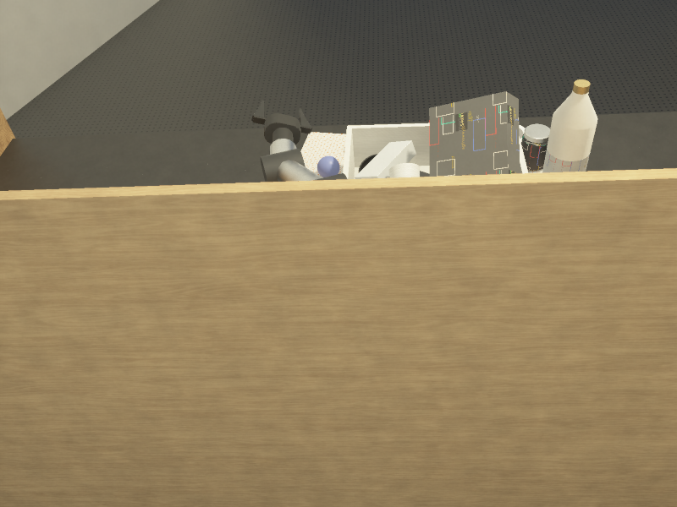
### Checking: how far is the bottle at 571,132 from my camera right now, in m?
1.30 m.

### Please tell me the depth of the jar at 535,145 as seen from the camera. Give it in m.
1.53 m.

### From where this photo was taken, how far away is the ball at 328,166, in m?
1.58 m.

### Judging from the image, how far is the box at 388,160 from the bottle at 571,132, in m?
0.38 m.

